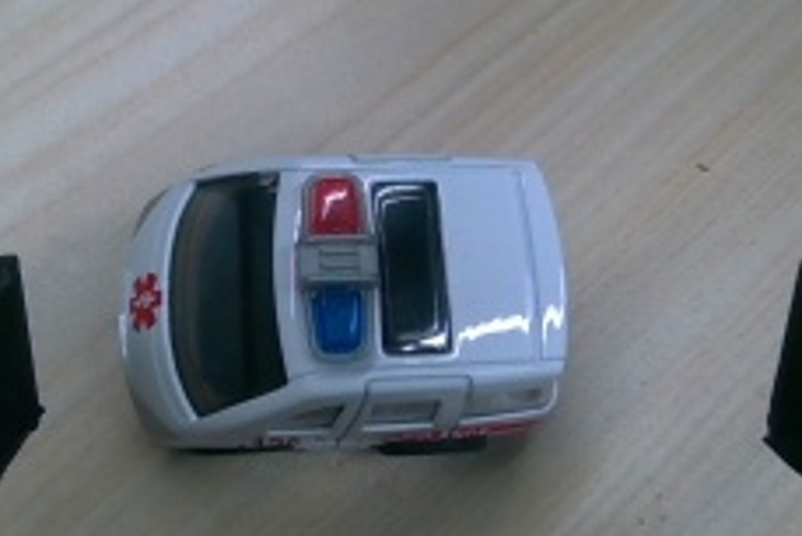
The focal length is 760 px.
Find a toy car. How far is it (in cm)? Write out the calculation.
Location: (344, 285)
Endpoints: (124, 304), (565, 304)
Span in pixels = 565 - 124 = 441 px
True span ≈ 6.2 cm
Depth = focal length × true span / span in pixels = 760 × 6.2 / 441 = 10.7 cm
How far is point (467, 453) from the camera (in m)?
0.123
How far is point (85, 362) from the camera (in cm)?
12.3
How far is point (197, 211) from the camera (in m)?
0.109
